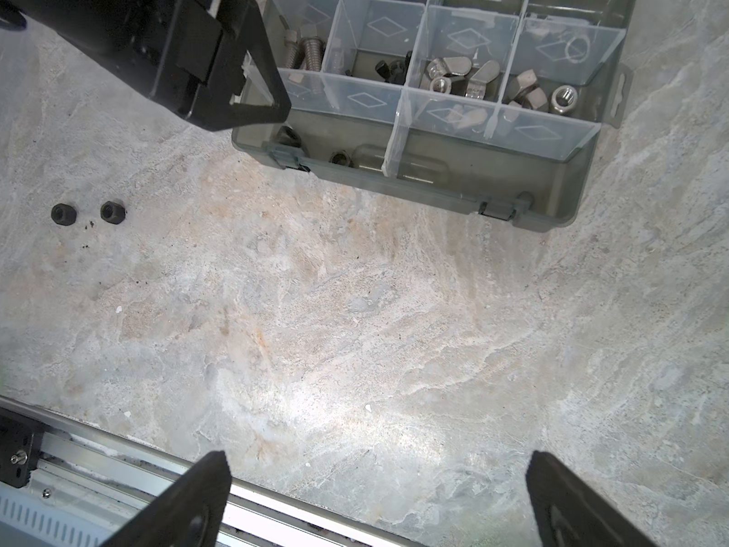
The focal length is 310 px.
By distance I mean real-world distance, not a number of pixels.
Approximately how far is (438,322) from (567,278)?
0.119 m

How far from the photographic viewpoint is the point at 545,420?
256mm

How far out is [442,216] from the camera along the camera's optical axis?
293 mm

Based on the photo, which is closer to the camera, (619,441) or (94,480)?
(619,441)

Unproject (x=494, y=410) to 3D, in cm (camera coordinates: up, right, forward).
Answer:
(-11.7, 11.8, 26.5)

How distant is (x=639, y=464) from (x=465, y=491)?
14.6 cm

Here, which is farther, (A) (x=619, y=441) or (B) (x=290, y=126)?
(B) (x=290, y=126)

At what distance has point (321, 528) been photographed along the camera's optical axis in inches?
11.27

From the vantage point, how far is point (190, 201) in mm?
354

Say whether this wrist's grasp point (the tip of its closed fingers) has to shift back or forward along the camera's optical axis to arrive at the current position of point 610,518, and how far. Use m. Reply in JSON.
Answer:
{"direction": "back", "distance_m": 0.031}

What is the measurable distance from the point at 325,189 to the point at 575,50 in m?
0.234

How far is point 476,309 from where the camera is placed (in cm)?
27.8

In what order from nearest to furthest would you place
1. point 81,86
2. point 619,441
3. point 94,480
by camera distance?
point 619,441
point 94,480
point 81,86

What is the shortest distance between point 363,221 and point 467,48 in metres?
0.166

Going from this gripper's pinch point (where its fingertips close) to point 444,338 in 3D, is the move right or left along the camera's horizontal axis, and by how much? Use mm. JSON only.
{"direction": "right", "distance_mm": 72}

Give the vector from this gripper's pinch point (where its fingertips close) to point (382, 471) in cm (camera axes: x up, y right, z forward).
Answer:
(-12.0, 1.4, 19.0)

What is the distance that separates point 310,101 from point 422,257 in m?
0.179

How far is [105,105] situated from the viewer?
39.2 cm

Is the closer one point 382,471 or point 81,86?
point 382,471

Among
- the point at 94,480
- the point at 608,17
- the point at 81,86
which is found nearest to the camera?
the point at 608,17

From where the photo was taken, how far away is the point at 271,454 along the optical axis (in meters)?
0.306

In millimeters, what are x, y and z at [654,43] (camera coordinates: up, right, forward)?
(184, 250, 267)

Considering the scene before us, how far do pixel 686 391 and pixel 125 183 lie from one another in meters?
0.591

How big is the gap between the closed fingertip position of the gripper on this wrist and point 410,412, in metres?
0.206

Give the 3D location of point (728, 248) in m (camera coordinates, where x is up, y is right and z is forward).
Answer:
(0.019, 0.297, 0.240)

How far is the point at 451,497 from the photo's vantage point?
26.6cm

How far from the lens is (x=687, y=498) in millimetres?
227
